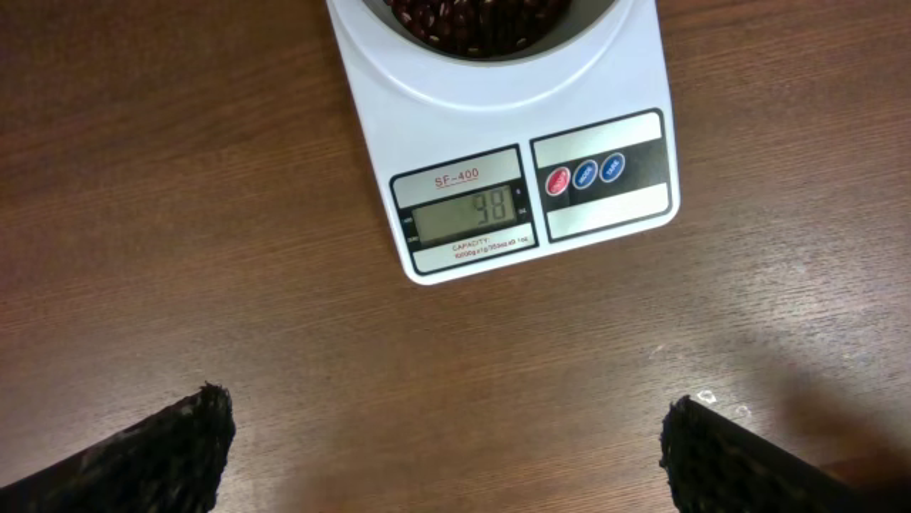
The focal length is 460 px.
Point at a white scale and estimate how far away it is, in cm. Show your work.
Location: (523, 150)
Edge pixels: (367, 145), (664, 71)
Apparent size = √((664 - 367)² + (145 - 71)²) = 306 px
Real size ≈ 15.2 cm
Distance = focal length × real size / apparent size = 460 × 15.2 / 306 = 22.8 cm
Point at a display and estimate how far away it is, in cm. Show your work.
Location: (481, 211)
Edge pixels: (417, 227), (513, 203)
Apparent size = √((513 - 417)² + (227 - 203)²) = 99 px
Real size ≈ 5.1 cm
Distance = focal length × real size / apparent size = 460 × 5.1 / 99 = 23.7 cm
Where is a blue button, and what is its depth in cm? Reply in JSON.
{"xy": [615, 163], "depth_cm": 23.8}
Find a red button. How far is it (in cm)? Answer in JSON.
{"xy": [558, 180], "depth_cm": 23.9}
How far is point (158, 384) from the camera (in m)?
0.277
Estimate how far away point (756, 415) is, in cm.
28.8
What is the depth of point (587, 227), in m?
0.248
